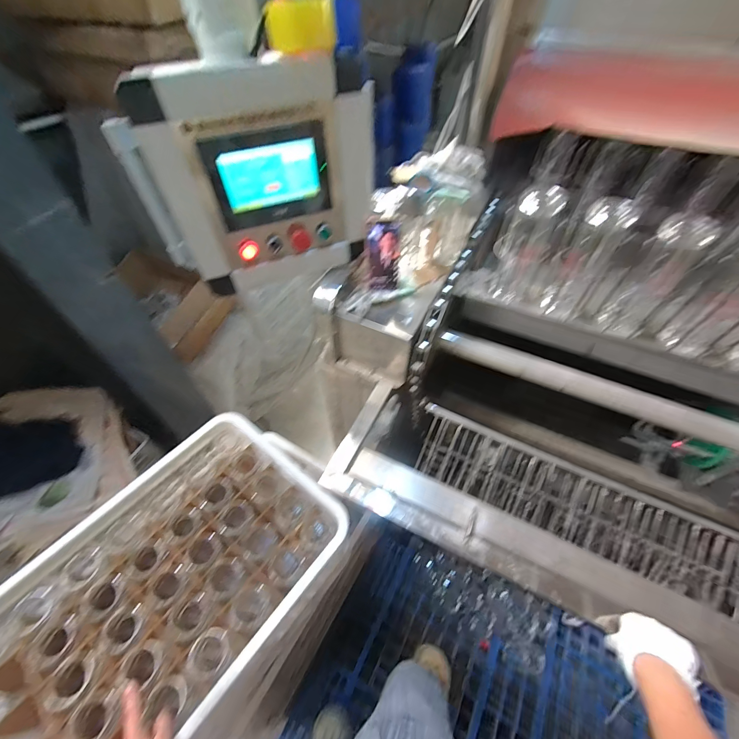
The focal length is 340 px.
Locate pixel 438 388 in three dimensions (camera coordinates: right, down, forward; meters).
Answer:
(0.245, 0.068, 1.199)

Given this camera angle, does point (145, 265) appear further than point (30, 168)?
Yes

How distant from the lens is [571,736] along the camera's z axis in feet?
3.381

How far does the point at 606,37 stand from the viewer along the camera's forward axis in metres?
0.866

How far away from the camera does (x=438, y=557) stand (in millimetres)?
1173

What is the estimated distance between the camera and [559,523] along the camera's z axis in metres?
0.801

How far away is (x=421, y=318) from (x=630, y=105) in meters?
0.847

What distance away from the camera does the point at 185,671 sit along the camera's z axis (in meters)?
0.561

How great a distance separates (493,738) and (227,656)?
101.6 cm

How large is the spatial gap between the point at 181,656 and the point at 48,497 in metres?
1.103

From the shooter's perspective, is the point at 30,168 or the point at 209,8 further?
the point at 30,168

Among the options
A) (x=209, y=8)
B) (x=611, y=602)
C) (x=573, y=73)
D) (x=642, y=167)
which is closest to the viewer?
(x=209, y=8)

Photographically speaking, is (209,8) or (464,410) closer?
(209,8)

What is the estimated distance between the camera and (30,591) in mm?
624

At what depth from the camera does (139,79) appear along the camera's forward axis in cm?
44.2

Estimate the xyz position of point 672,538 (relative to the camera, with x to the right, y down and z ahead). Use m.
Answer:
(0.680, 0.378, 0.752)

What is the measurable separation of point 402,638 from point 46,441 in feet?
5.323

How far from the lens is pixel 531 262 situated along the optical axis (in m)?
0.650

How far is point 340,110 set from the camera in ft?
1.831

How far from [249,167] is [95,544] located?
788 mm

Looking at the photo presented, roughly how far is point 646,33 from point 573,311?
0.777 meters

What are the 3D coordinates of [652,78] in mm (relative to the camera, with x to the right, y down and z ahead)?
(723, -744, 856)

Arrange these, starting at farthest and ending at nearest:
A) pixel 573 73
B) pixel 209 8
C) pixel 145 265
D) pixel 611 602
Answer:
pixel 145 265 → pixel 573 73 → pixel 611 602 → pixel 209 8
